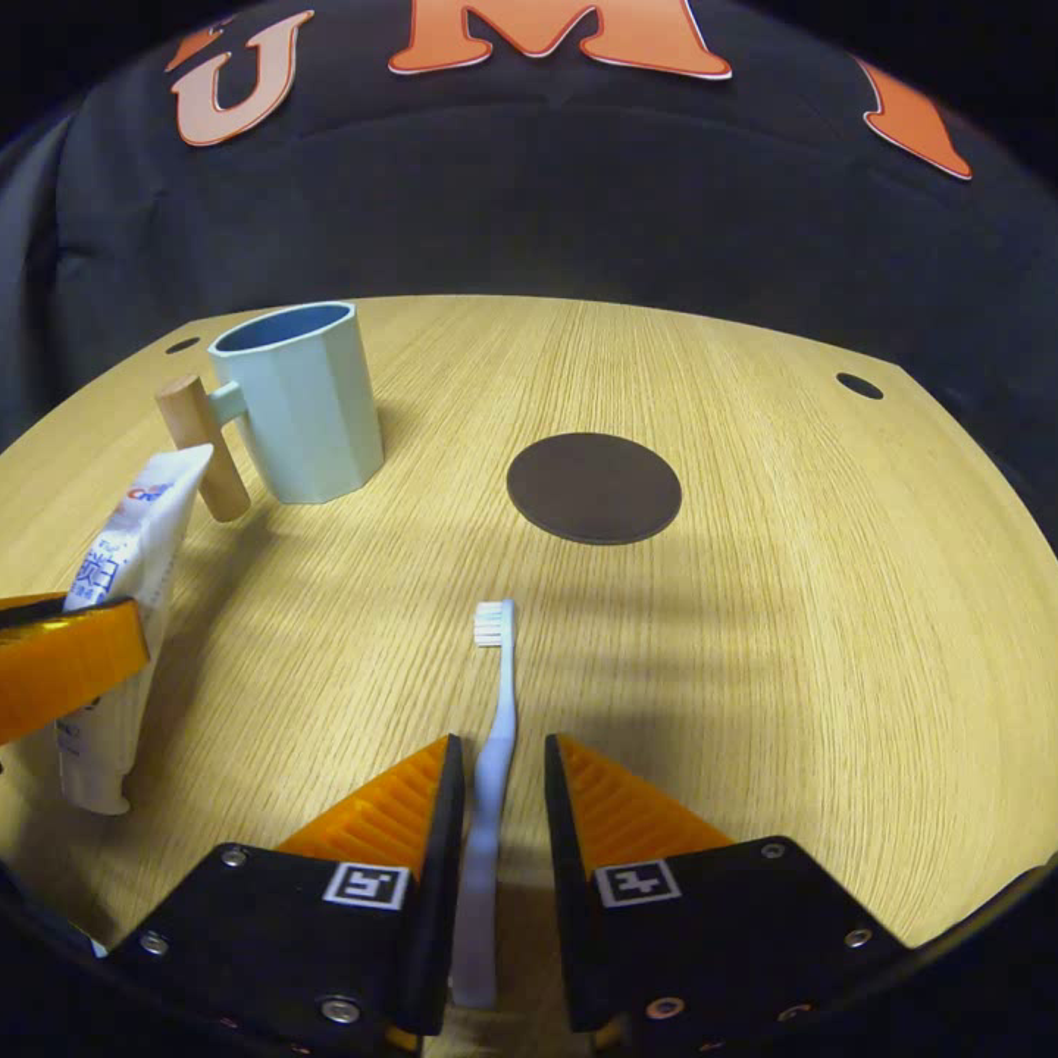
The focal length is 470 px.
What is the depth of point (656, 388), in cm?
29.9
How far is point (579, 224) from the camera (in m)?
0.395
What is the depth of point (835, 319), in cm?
37.6
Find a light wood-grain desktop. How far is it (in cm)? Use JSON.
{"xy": [800, 632], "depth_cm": 16.1}
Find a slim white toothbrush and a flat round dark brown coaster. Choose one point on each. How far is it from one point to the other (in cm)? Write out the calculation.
Slim white toothbrush: pixel (494, 735), depth: about 13.7 cm
Flat round dark brown coaster: pixel (594, 488), depth: about 22.1 cm
Difference in the image plane: about 10.9 cm
Depth difference = 22.1 - 13.7 = 8.4 cm
Straight-line distance = sqrt(difference in the image plane^2 + depth difference^2) = sqrt(10.9^2 + 8.4^2) = 13.8 cm
